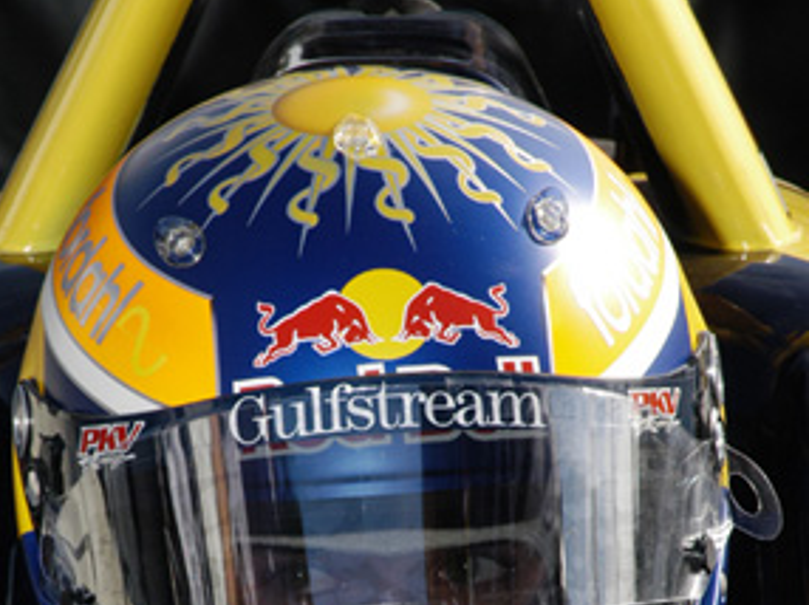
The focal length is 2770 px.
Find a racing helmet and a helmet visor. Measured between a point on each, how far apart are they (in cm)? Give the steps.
Racing helmet: pixel (380, 527), depth ≈ 90.7 cm
Helmet visor: pixel (374, 515), depth ≈ 90.6 cm
Difference in the image plane ≈ 0.4 cm
Depth difference = 90.7 − 90.6 = 0.1 cm
Total distance = √(difference in the image plane² + depth difference²) = √(0.4² + 0.1²) = 0.4 cm
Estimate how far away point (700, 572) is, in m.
0.970
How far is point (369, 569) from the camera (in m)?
0.910
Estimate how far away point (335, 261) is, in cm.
94.3
